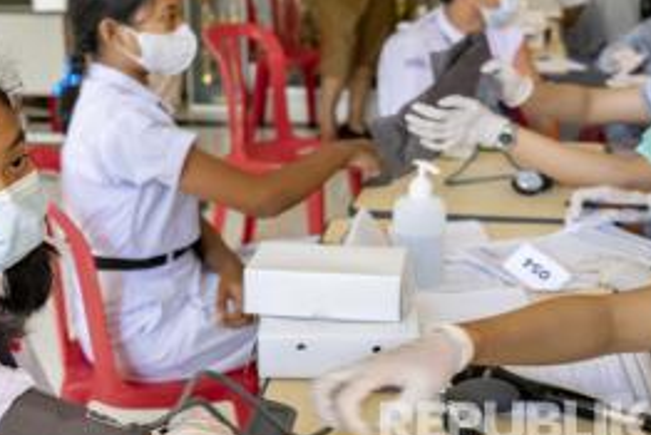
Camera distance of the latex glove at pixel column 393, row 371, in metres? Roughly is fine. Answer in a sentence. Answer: Its depth is about 1.7 m.
